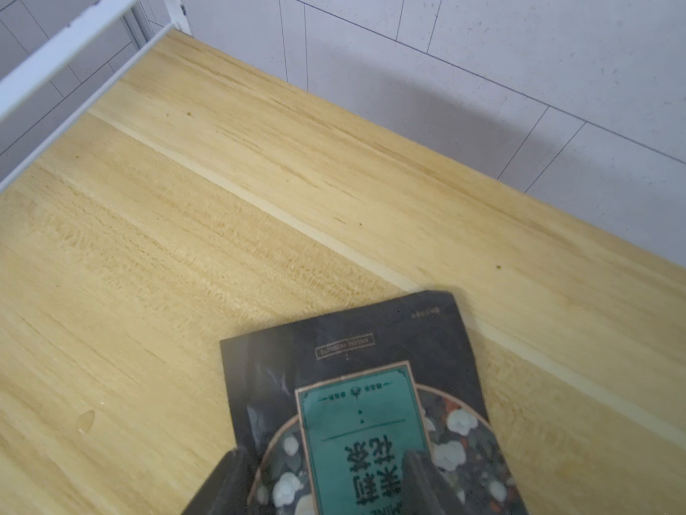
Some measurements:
* **the teal-label tea bag near <359, 414> distance from fingertips:** 17 millimeters
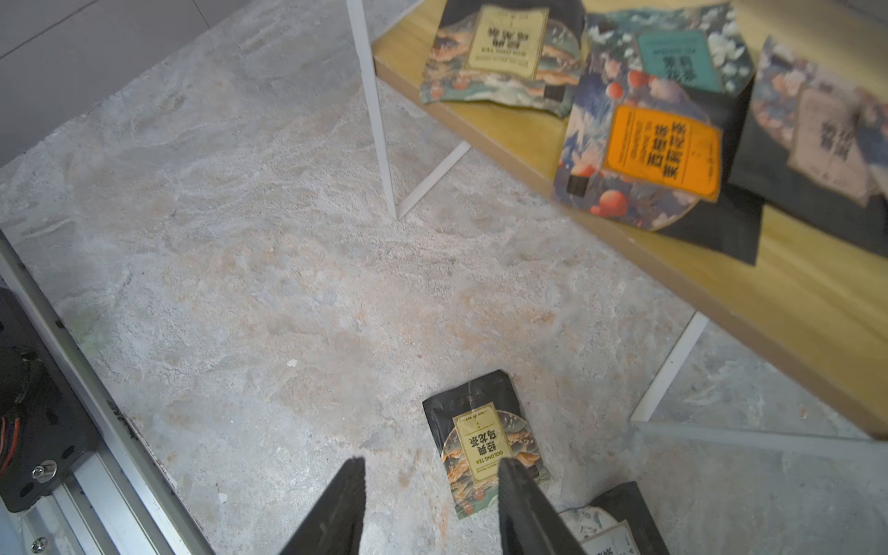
* **the oolong tea bag near <479, 426> distance from fingertips:** 181 millimeters
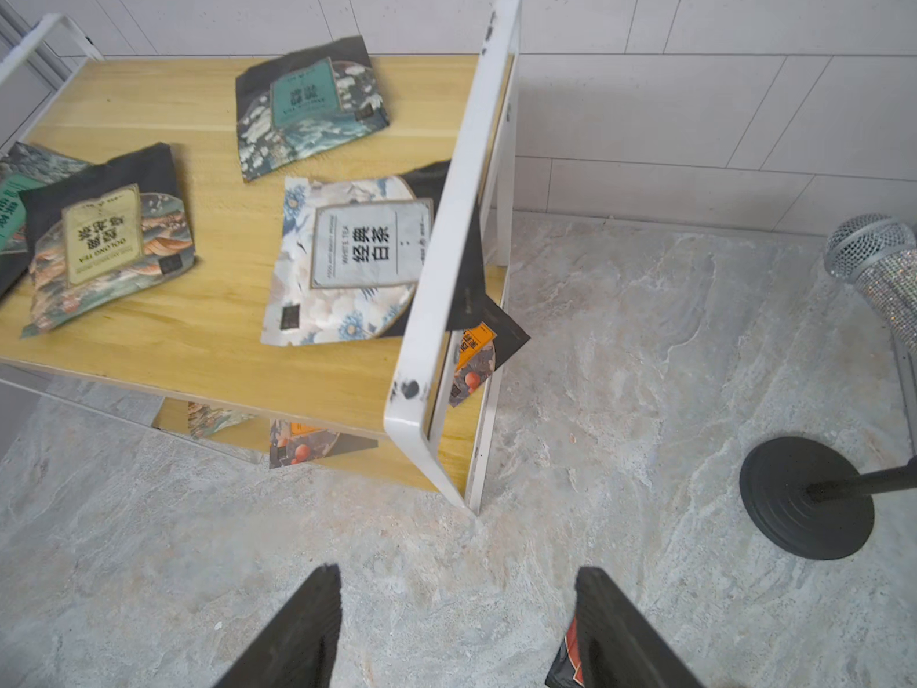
* **the glittery tube near <888, 280> distance from fingertips:** 375 millimeters
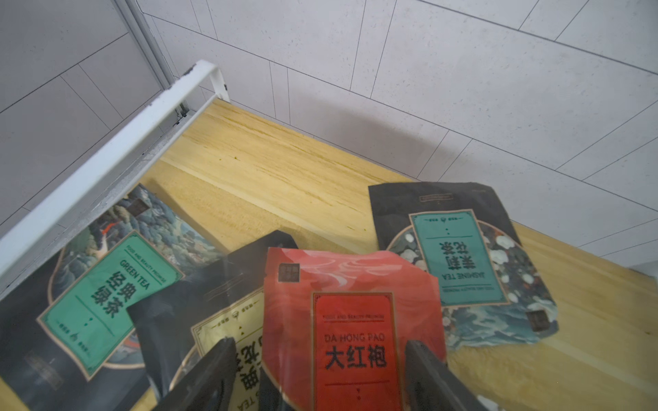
* **the red tea bag near <345, 338> distance from fingertips:** 21 millimeters
